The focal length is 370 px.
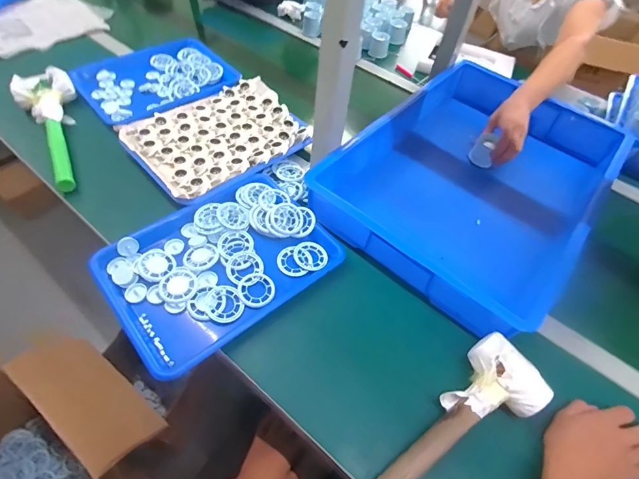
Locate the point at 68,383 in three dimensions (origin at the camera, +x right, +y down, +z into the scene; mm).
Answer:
(-566, 324, 834)

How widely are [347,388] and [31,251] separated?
1.891 meters

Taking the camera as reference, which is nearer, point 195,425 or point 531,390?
point 531,390

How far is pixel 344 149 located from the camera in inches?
26.61

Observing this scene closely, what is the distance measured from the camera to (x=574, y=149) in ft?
2.742

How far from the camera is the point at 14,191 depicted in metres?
1.544

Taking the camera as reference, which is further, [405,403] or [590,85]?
[590,85]

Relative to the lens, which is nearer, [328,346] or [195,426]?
[328,346]

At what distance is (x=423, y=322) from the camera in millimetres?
580

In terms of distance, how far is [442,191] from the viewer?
0.757m

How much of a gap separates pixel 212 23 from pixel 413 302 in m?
1.417

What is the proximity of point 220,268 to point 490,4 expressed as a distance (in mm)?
1206

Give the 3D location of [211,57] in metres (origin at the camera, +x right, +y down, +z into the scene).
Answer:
(-0.285, -0.480, 0.973)

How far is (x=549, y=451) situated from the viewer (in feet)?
1.508

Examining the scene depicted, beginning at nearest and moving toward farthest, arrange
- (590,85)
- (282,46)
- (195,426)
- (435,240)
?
(435,240) < (195,426) < (282,46) < (590,85)

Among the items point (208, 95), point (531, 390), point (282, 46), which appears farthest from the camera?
point (282, 46)

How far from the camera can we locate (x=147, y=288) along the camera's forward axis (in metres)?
0.573

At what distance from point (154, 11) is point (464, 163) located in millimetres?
2224

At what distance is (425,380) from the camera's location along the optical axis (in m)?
0.534

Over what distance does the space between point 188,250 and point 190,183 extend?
0.136 m

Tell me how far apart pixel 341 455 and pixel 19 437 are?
37.56 inches

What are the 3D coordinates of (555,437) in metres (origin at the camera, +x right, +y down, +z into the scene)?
(0.299, 0.251, 0.469)

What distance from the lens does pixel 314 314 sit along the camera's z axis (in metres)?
0.583
